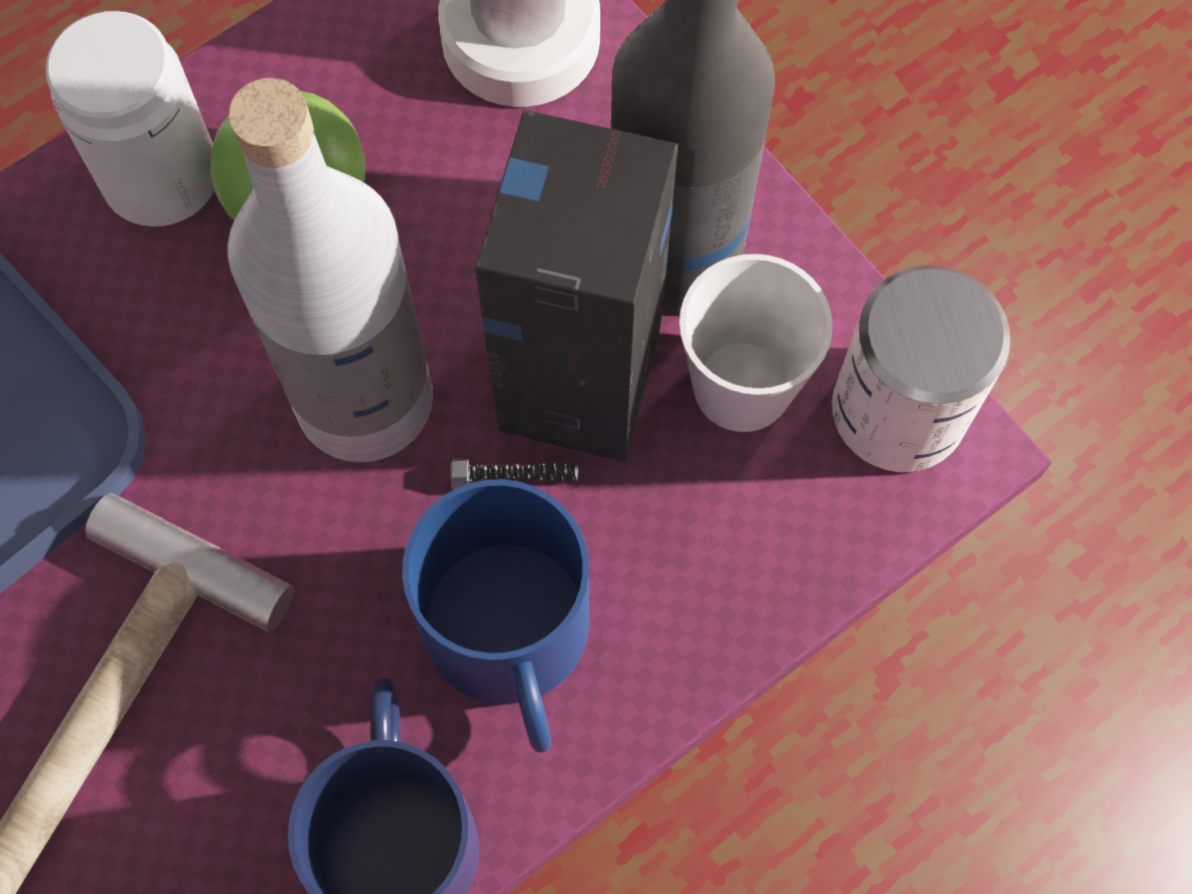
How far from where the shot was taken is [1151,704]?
1.80 metres

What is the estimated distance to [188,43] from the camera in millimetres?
2061

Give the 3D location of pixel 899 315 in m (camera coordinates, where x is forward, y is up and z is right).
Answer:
(0.853, 0.064, 0.148)

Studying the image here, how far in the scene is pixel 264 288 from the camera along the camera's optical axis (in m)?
0.76

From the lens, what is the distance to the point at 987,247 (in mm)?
1973

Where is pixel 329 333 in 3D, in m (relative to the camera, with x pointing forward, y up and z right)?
(0.780, 0.051, -0.119)

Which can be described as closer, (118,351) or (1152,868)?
(118,351)

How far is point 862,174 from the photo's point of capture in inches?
78.91

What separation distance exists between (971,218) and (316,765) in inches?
51.49

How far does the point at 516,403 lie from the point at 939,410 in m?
0.21

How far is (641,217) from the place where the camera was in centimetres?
76.3

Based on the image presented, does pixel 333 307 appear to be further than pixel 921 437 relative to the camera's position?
No

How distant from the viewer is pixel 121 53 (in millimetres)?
888

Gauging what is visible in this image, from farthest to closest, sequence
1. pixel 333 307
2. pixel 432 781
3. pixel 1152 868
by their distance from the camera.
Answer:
pixel 1152 868
pixel 432 781
pixel 333 307

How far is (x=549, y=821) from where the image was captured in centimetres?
87.8

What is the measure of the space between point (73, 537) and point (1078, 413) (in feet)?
4.17

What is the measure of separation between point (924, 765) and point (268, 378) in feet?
3.38
